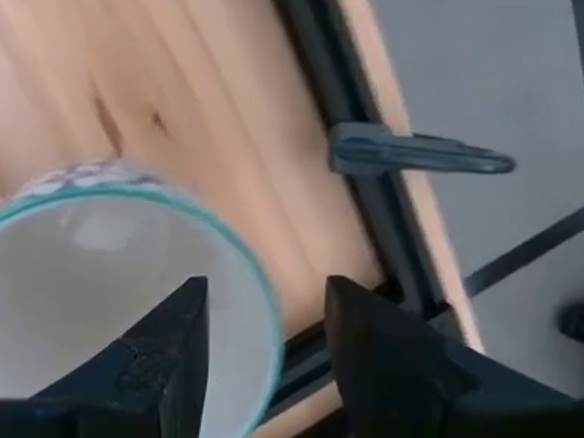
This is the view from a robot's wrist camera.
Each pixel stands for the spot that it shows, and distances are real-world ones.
d(point [428, 64], point [464, 315]): 905mm
d(point [377, 323], point [198, 15]): 162mm
d(point [569, 239], point [174, 306]): 1462mm
point [428, 64] depth value: 1086mm
point [174, 306]-point [464, 315] closer to camera: point [174, 306]
